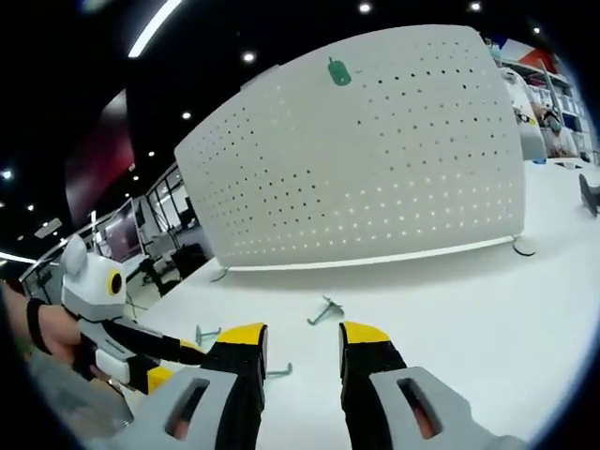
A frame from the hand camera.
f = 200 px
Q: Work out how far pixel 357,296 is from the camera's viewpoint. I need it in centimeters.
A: 26.5 centimeters
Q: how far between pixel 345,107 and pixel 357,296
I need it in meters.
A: 0.274 meters
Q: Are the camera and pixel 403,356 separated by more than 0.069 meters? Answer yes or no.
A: yes
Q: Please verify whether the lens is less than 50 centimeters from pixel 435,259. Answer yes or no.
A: yes
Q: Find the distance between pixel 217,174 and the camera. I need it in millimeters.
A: 390 millimeters
